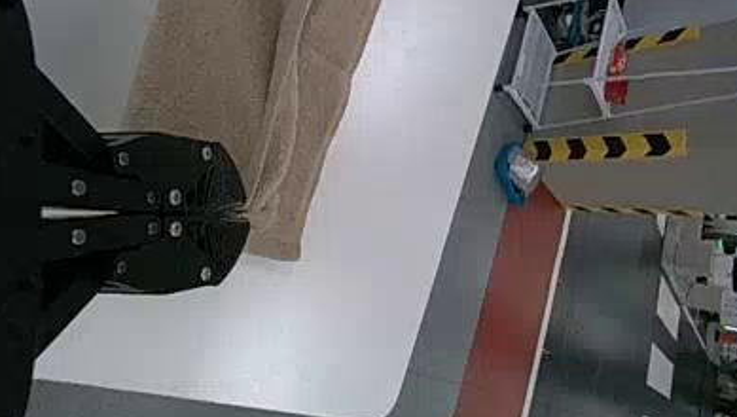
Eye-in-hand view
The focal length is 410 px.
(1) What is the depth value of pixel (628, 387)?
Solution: I'd say 4.484 m.
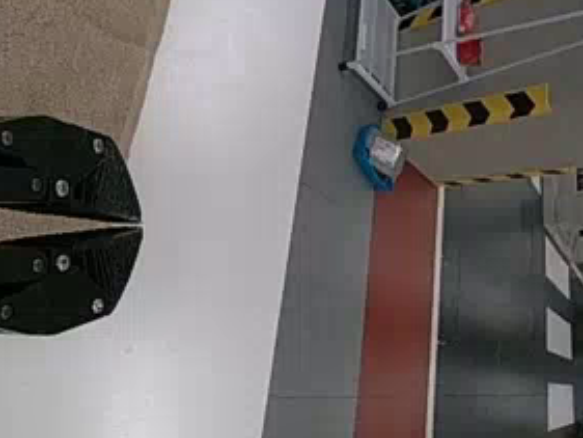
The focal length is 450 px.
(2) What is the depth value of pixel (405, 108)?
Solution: I'd say 2.328 m.
